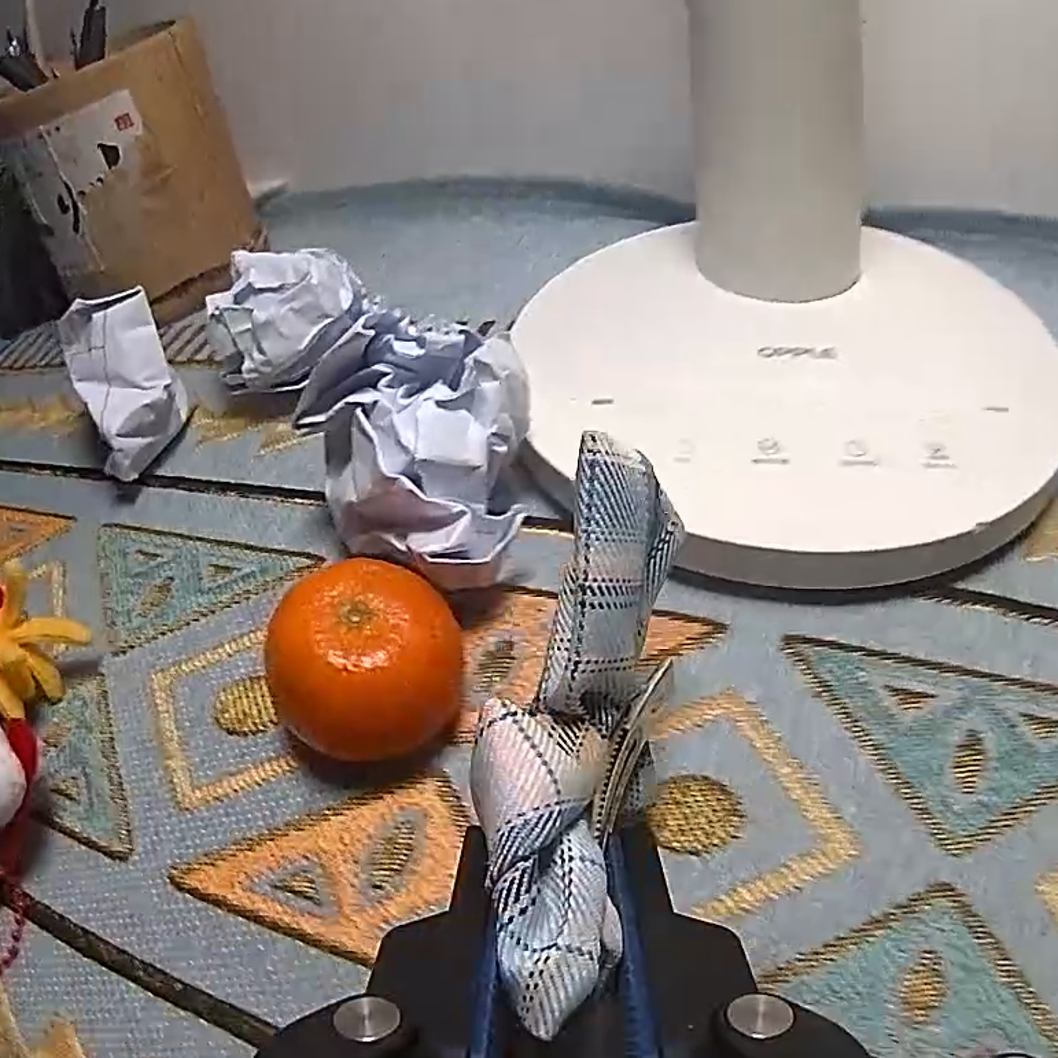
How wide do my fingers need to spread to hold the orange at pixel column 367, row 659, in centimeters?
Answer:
3.9cm
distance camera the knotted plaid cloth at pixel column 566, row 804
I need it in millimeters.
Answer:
106mm
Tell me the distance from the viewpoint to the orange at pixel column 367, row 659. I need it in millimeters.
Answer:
152mm
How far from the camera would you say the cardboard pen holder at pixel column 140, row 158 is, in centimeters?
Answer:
26.0cm
